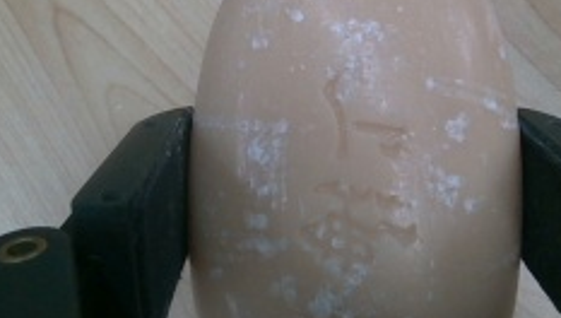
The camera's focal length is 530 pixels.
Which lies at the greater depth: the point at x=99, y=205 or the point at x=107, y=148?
the point at x=107, y=148
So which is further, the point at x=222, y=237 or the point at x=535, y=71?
the point at x=535, y=71
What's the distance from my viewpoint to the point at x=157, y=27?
0.158 m
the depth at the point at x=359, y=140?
0.070 m
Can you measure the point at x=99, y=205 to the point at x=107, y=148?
0.096 m
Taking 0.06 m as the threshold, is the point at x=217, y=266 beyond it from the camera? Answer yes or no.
yes
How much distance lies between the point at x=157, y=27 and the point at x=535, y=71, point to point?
0.112 m
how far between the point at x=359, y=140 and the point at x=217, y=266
0.028 m
